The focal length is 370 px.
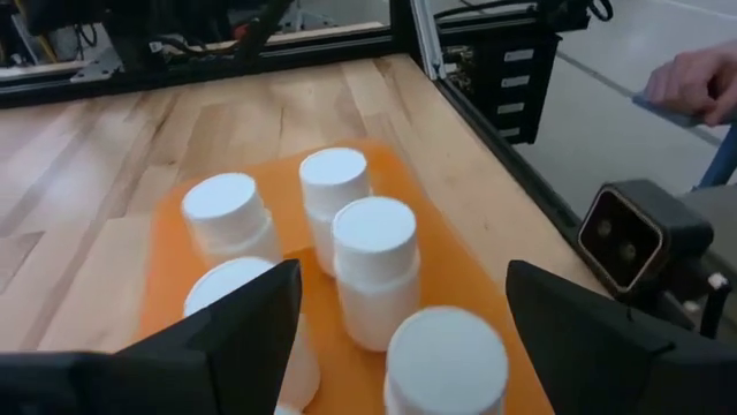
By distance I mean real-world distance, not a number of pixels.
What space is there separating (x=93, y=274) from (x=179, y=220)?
67 mm

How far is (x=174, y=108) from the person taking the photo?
468 millimetres

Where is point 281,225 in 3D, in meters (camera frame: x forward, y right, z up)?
(0.278, -0.067, -0.010)

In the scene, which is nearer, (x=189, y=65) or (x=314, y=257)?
(x=314, y=257)

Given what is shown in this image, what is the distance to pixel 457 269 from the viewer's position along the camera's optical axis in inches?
9.25

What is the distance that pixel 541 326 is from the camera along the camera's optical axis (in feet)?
0.289

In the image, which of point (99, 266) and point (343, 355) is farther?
point (99, 266)

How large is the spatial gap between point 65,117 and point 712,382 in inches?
24.47

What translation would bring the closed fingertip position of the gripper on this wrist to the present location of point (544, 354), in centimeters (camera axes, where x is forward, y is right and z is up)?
(-2.2, 3.1, -1.5)

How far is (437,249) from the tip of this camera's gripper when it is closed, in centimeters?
14.3

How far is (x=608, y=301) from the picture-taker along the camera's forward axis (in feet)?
0.256

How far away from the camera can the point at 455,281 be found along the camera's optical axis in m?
0.227

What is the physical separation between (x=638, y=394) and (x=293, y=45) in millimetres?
577

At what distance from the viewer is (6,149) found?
1.340ft

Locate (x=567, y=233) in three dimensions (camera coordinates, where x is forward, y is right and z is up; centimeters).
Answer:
(24.0, 12.6, -1.4)

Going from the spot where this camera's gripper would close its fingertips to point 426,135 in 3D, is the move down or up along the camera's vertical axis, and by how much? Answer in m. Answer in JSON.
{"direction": "up", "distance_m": 0.095}

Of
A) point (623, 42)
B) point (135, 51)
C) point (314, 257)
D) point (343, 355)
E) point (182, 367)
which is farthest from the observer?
point (623, 42)

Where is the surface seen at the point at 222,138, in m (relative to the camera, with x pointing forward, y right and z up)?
(0.399, -0.160, 0.078)

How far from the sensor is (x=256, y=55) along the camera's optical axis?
1.717 feet

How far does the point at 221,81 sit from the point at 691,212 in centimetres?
54.0

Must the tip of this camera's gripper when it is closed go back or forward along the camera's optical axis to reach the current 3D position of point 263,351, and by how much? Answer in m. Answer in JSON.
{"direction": "back", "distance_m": 0.032}

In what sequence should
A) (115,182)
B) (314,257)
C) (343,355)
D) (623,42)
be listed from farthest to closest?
1. (623,42)
2. (115,182)
3. (314,257)
4. (343,355)

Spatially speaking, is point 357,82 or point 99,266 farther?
point 357,82

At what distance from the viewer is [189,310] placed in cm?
13.1

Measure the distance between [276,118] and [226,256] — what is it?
277mm

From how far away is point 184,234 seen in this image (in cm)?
28.1
